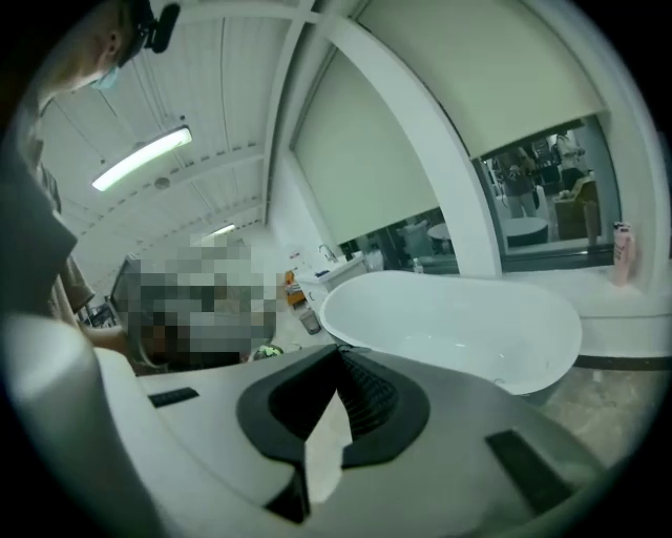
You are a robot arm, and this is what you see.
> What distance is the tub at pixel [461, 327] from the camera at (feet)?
About 2.4 feet.
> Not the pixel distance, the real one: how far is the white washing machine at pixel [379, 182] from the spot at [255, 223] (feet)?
This photo doesn't show any white washing machine.
